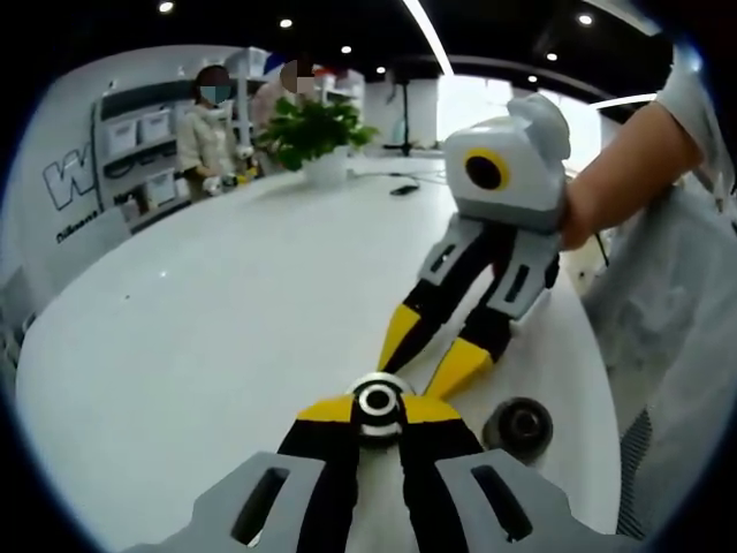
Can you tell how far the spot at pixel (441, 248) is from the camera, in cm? 17.2
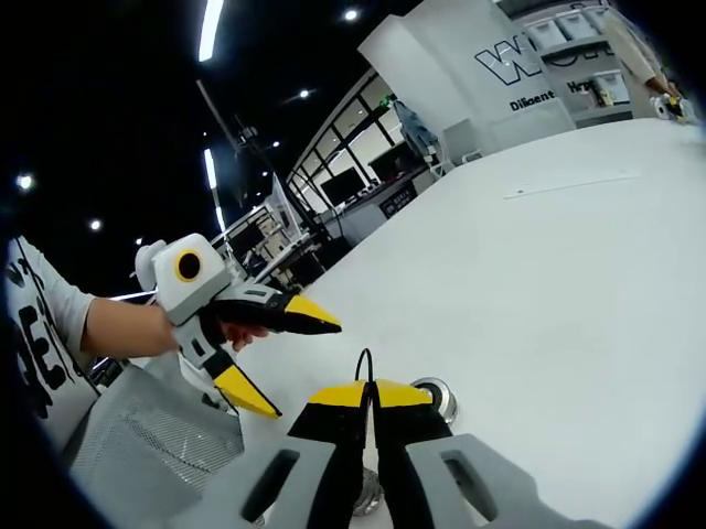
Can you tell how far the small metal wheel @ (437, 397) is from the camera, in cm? 13.3
